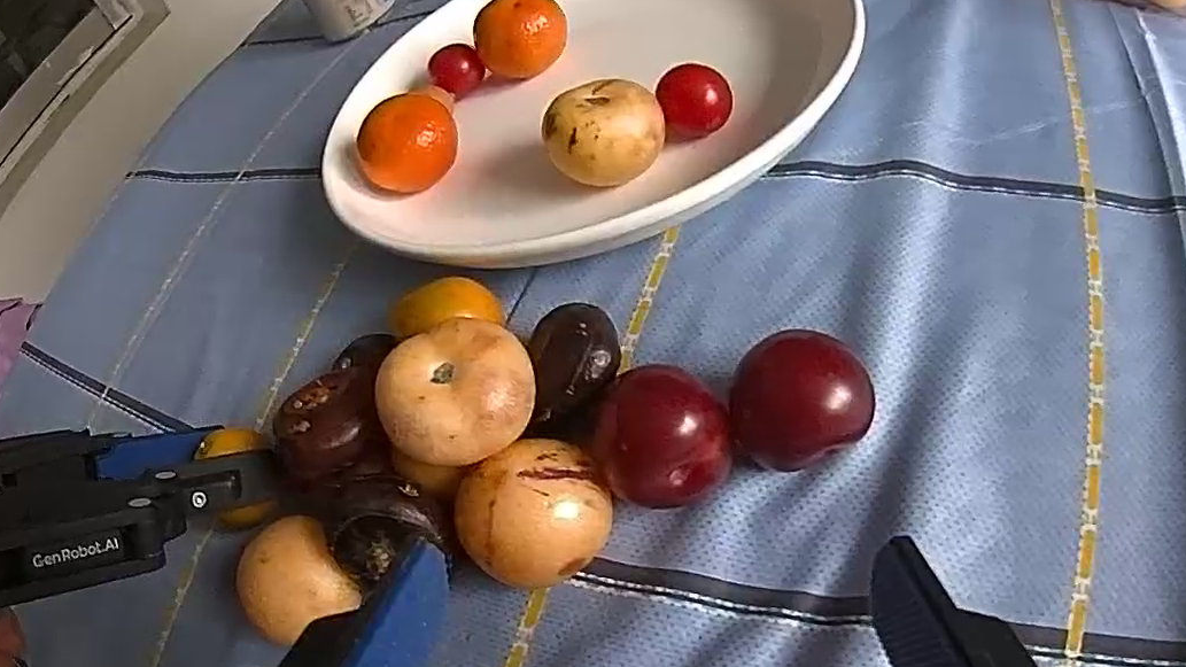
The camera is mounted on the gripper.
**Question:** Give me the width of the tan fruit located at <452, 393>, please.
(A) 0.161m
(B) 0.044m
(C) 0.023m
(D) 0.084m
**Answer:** B

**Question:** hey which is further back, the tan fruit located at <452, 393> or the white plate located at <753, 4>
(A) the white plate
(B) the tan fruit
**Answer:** A

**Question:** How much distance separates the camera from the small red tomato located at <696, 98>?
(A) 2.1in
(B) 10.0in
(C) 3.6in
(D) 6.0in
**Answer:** B

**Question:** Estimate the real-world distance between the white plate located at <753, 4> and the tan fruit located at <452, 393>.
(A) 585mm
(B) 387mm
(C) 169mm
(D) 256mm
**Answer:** D

